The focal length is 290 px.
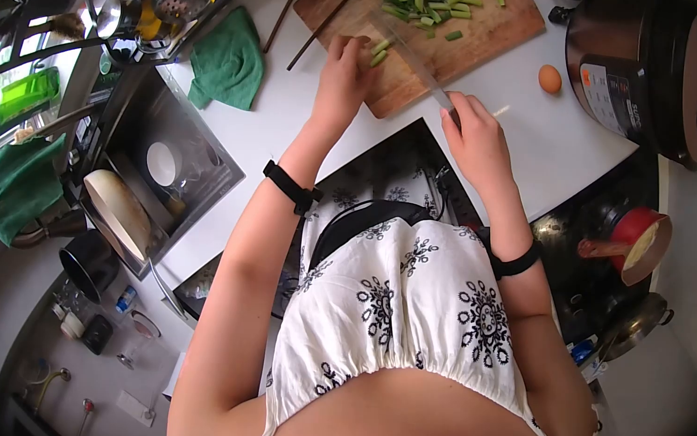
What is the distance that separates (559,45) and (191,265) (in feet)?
3.21

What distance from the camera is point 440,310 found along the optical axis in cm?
24.1

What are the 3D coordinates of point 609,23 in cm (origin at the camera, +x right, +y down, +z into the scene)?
(44.2, -33.8, 24.5)

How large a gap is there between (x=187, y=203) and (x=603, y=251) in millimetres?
1113

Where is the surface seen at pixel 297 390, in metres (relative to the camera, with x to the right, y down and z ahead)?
(-0.043, 0.134, 0.192)

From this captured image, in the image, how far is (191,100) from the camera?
0.47 meters

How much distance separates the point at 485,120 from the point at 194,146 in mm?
781

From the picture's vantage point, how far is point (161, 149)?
0.68 meters

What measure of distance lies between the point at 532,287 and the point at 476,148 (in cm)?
19.9

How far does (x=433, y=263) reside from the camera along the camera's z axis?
299 millimetres

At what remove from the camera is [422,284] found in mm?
273

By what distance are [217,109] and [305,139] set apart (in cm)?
24.9

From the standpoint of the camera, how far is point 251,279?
0.32 metres

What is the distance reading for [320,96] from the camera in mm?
370

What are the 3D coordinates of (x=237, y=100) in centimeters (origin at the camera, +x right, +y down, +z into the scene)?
(-20.7, -20.8, 46.1)

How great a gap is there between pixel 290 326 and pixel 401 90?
1.220ft

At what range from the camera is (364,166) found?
850mm

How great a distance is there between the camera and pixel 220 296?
0.913 ft
